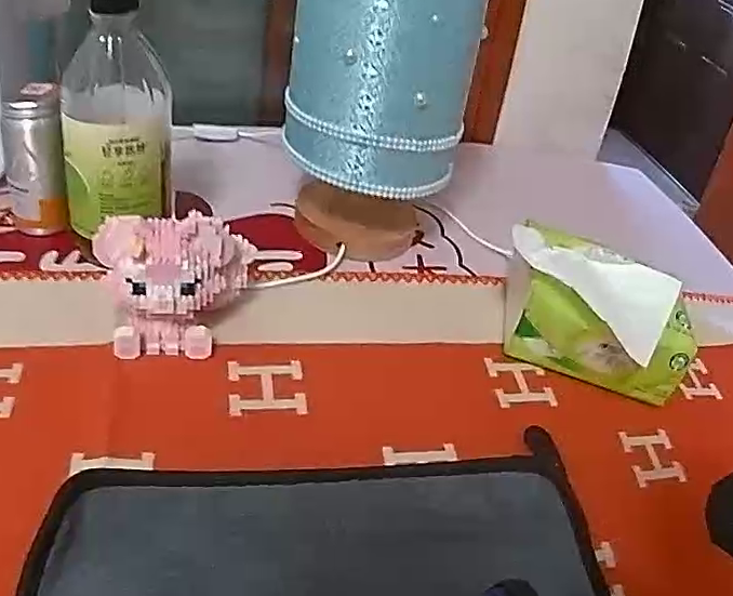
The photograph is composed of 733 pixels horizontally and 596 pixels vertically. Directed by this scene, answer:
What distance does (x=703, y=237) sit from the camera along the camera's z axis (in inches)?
28.05

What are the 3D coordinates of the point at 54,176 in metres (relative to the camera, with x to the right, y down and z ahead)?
(-0.222, -0.095, 0.443)

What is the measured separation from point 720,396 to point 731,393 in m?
0.018

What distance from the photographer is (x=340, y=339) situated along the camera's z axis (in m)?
0.440

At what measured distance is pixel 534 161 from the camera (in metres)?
0.755

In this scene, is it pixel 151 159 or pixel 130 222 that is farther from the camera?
pixel 151 159

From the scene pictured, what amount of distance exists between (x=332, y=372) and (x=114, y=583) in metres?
0.194

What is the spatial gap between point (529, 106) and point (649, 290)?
0.381 m

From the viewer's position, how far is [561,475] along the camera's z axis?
0.374 meters

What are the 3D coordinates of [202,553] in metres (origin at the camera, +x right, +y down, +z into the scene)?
(-0.074, 0.119, 0.287)

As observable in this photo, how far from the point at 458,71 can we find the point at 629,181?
1.430ft

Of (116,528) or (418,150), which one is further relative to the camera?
(418,150)

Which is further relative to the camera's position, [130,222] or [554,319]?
[554,319]

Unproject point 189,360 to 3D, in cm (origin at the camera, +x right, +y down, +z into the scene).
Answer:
(-10.8, 3.8, 39.7)

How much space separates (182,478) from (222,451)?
0.034 metres

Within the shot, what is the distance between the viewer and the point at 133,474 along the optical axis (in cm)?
31.0

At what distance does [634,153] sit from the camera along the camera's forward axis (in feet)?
9.978

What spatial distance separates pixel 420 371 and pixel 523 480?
10.4cm

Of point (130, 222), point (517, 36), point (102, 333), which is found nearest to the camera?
point (130, 222)

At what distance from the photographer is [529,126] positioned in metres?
0.772

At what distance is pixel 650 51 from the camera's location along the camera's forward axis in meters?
2.995

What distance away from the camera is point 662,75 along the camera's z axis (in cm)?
293.1

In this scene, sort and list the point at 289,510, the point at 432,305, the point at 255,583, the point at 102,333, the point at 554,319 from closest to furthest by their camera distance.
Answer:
1. the point at 255,583
2. the point at 289,510
3. the point at 102,333
4. the point at 554,319
5. the point at 432,305
